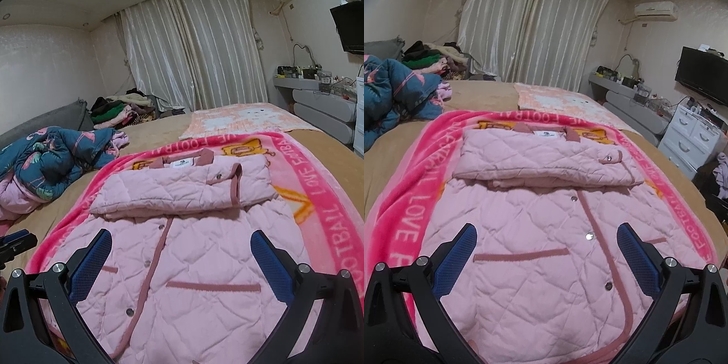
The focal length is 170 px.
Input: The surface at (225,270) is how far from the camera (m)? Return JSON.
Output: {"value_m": 0.238}
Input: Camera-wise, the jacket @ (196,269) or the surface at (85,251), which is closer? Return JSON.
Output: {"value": "surface at (85,251)"}
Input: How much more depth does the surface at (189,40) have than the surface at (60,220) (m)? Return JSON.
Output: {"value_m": 1.400}
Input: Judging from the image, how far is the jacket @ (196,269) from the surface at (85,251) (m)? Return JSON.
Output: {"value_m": 0.215}
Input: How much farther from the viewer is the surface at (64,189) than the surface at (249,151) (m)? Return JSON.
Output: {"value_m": 0.232}
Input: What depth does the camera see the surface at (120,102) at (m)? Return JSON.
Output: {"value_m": 2.147}
